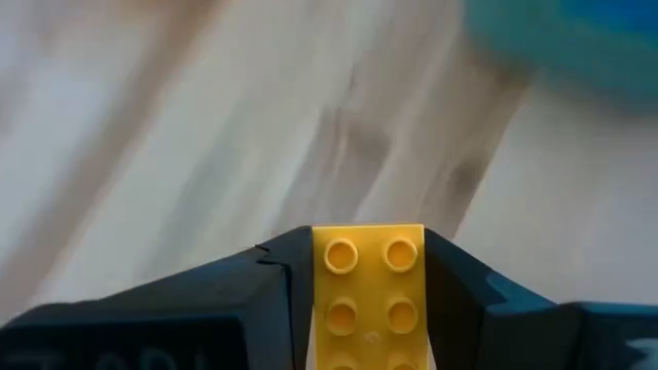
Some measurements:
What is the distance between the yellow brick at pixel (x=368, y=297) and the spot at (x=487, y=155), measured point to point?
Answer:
approx. 3.8 inches
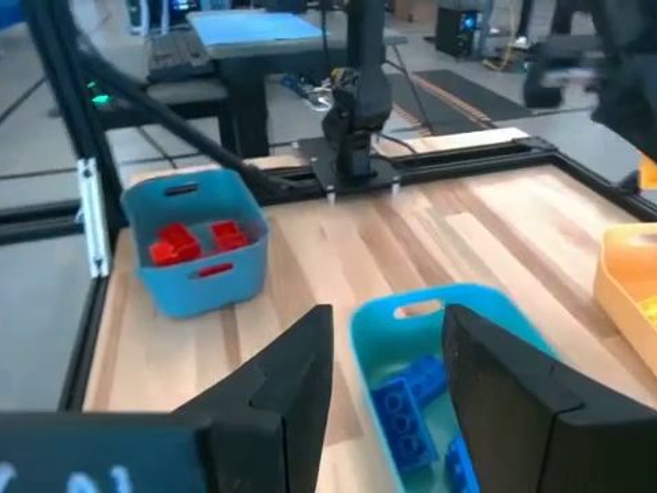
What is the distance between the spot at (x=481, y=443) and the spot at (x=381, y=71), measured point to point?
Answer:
approx. 23.3 inches
